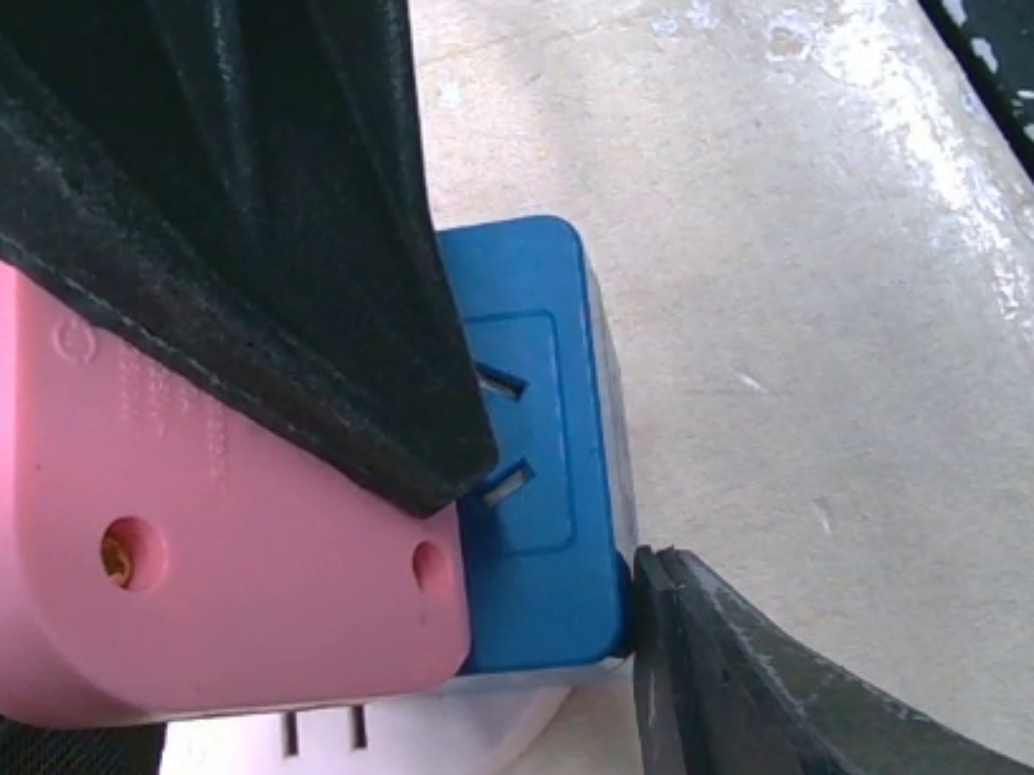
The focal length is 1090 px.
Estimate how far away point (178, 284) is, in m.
0.083
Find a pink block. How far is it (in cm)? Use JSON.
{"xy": [282, 593], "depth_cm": 9.6}
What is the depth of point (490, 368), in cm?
13.7
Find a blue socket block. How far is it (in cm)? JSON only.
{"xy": [543, 515], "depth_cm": 13.2}
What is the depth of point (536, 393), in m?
0.136
